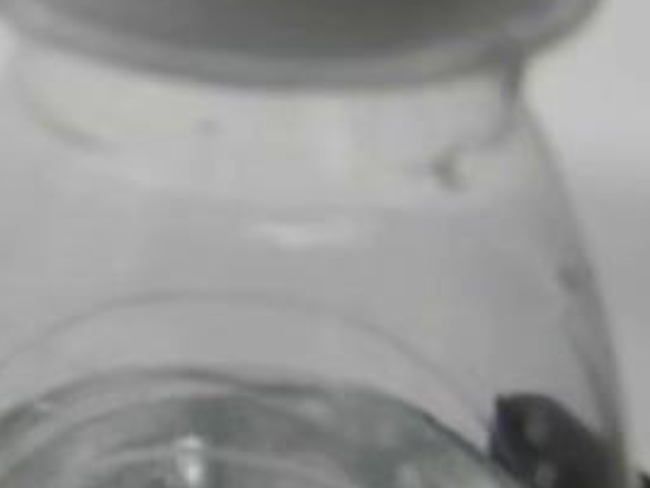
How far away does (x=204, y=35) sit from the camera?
16.81 inches

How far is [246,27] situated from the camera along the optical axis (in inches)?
16.93

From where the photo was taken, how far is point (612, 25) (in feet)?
1.346

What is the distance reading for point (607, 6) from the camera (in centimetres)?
42.4
